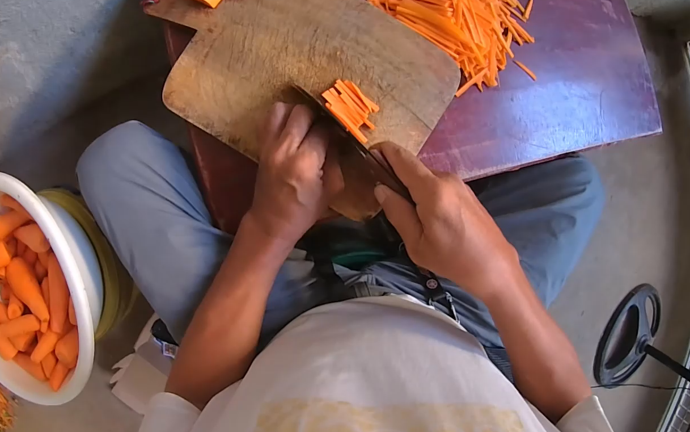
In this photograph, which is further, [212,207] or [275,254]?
[212,207]

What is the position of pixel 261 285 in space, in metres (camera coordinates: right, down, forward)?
(-0.086, 0.072, 0.349)

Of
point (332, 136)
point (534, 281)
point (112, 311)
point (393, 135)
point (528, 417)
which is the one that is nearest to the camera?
point (528, 417)

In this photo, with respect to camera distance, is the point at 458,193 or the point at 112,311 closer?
the point at 458,193

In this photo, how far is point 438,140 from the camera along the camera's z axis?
1.389 feet

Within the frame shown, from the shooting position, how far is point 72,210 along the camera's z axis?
42.3 cm

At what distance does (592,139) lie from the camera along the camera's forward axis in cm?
46.2

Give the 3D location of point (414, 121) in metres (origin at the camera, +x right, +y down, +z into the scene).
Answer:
(0.080, -0.109, 0.385)

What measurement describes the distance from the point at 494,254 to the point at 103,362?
1124 mm

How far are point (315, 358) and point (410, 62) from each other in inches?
13.14

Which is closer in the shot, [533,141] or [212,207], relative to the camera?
[212,207]

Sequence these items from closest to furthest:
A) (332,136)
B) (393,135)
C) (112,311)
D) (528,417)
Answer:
(528,417)
(332,136)
(393,135)
(112,311)

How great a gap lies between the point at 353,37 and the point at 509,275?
302 millimetres

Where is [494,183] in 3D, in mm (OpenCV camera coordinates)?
(232, -54, 502)

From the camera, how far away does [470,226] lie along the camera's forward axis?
0.874 feet

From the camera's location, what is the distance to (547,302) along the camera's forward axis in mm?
438

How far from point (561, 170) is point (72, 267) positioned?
66.2 cm

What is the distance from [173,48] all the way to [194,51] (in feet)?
0.16

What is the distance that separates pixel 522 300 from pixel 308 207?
0.714 feet

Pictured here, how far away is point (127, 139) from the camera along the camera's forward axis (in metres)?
0.33

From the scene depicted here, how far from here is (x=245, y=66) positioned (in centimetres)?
35.6

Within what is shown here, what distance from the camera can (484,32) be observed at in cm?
38.2

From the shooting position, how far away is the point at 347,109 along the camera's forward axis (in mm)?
368
